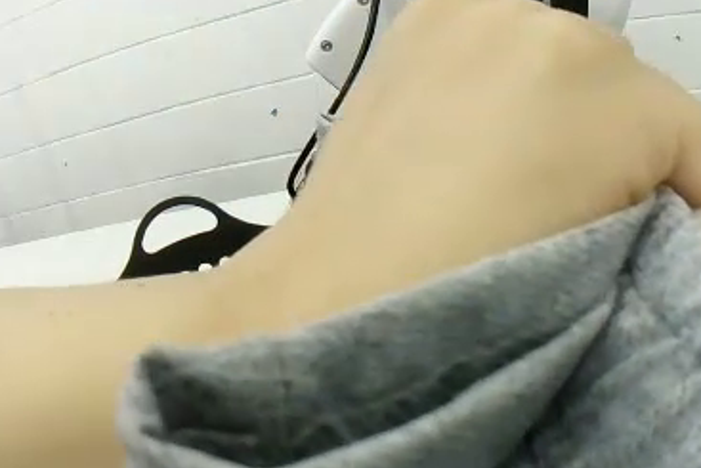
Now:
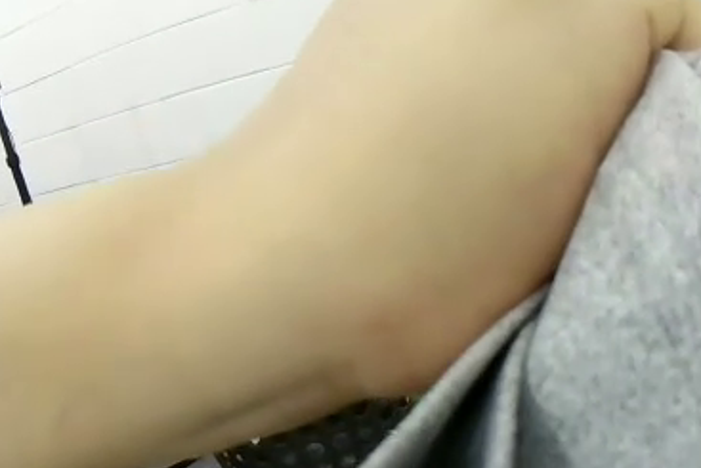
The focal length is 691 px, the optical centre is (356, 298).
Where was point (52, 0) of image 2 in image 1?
out of view
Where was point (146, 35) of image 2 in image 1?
[30, 13]
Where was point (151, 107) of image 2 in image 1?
[39, 86]
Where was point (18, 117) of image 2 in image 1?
out of view
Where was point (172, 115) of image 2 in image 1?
[60, 92]
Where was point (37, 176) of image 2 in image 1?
out of view
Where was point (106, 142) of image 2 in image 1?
out of view
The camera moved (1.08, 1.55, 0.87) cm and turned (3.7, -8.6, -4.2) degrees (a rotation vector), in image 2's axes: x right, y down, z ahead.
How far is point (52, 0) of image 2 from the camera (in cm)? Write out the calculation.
Same point in image 1: out of view, so can't triangulate
Depth ≈ 188.4 cm
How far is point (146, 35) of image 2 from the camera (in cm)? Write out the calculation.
Same point in image 1: (30, 13)
Lens distortion: too large to triangulate
Depth ≈ 184.2 cm
